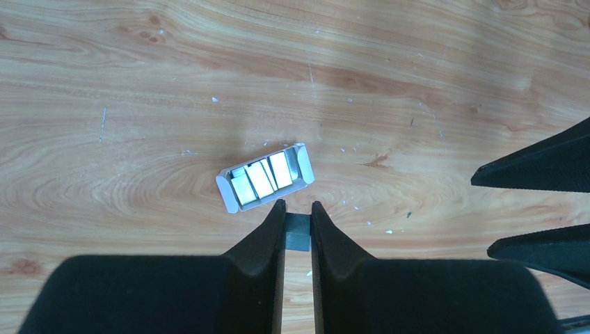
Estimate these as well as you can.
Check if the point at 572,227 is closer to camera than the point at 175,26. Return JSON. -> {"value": true}
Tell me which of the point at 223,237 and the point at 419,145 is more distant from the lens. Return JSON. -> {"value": "point at 419,145"}
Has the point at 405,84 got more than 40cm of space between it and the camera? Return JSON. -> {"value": false}
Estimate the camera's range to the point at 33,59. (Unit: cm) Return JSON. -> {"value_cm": 16.9}
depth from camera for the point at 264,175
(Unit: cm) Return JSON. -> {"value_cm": 22.0}
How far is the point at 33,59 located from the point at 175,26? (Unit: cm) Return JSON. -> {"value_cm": 8.1}
